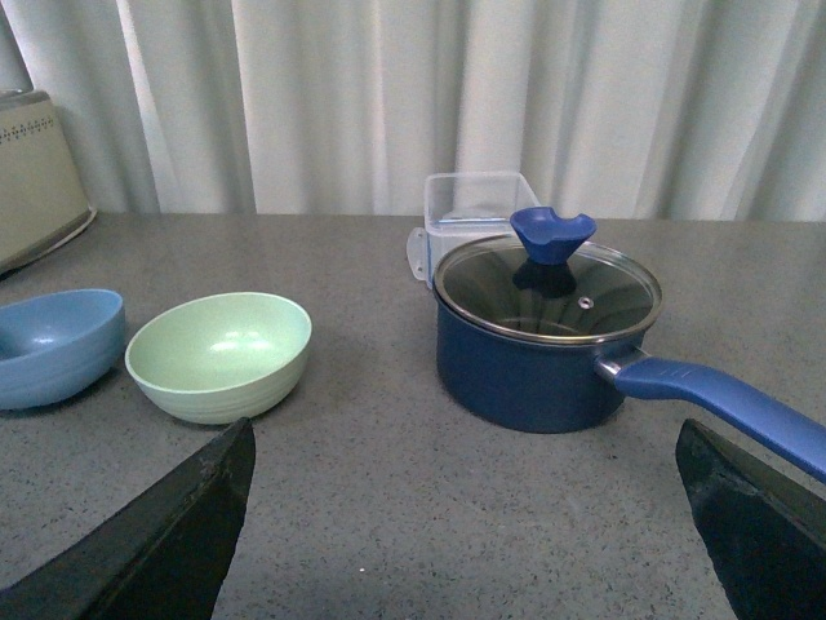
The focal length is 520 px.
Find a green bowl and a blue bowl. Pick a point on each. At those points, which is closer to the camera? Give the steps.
Green bowl: pixel (220, 358), depth ~ 43.3 cm
Blue bowl: pixel (53, 354), depth ~ 34.8 cm
Depths: 34.8 < 43.3
Closer: blue bowl
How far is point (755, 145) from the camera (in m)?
0.703
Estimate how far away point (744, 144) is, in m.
0.696
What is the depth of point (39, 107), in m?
0.625
